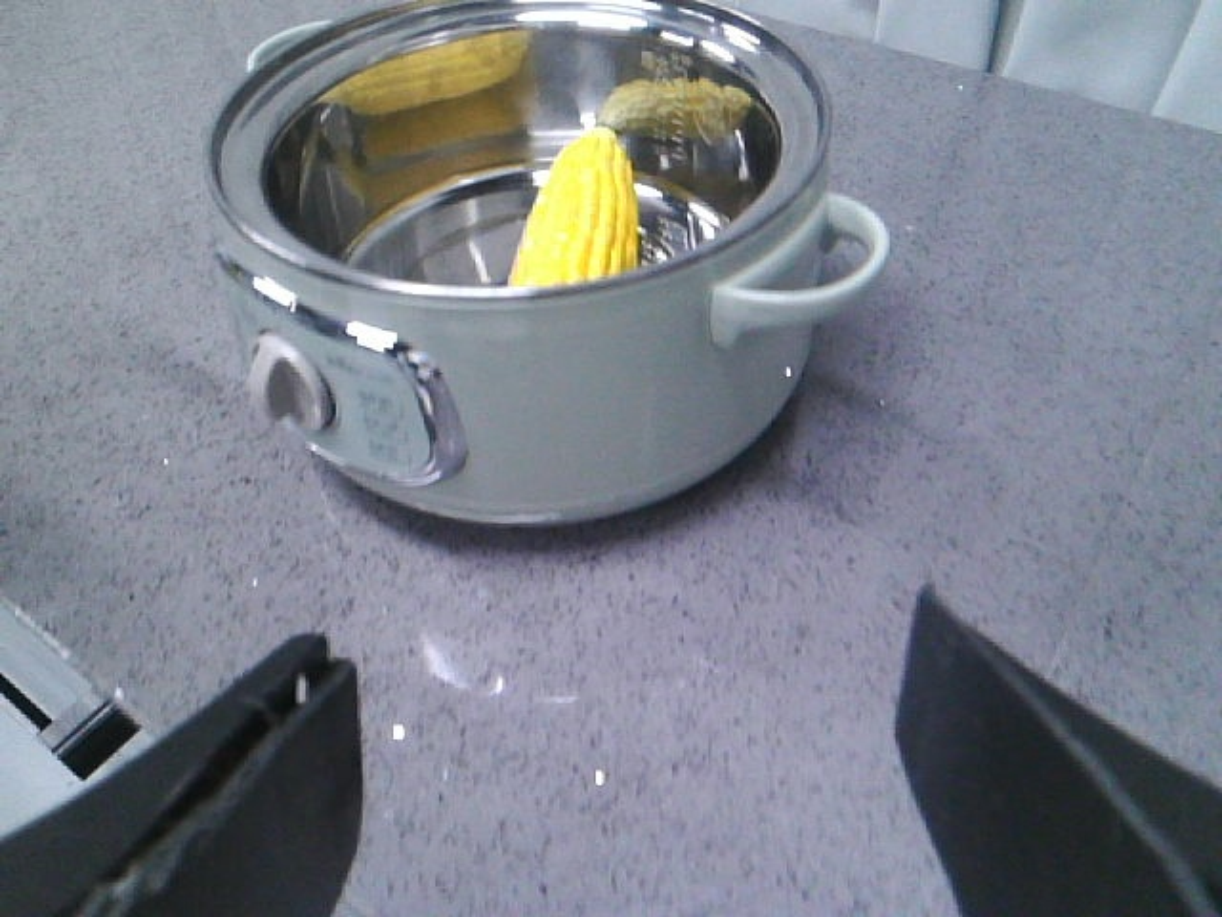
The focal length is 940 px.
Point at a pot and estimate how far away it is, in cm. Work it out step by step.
Position in the image: (468, 396)
Opposite edges: (220, 261), (883, 261)
Apparent size = 883 - 220 = 663 px
True size: about 23.0 cm
Depth = focal length * true size / apparent size = 940 * 23.0 / 663 = 32.6 cm
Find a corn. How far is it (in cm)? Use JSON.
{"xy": [707, 109], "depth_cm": 42.5}
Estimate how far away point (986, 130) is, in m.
0.598
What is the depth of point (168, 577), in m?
0.385
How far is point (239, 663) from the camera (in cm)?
35.7
